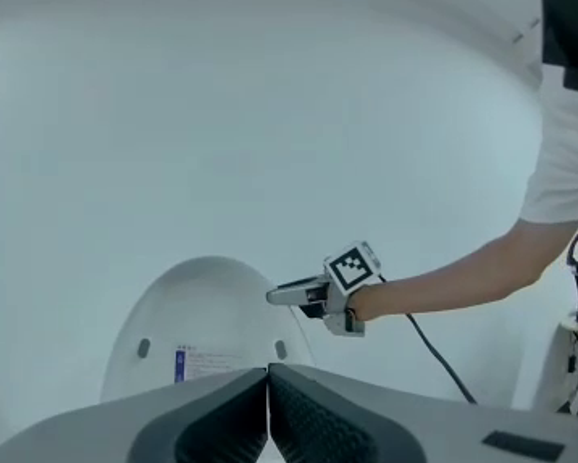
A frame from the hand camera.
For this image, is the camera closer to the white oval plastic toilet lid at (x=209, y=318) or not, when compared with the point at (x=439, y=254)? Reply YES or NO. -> YES
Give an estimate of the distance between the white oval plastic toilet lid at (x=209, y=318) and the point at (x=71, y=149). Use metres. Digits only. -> 0.691
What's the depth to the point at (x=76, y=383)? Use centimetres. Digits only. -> 45.9
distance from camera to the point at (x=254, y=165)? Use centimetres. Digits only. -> 69.5
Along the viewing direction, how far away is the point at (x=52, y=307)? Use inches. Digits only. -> 19.2
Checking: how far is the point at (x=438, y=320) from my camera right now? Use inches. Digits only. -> 28.5
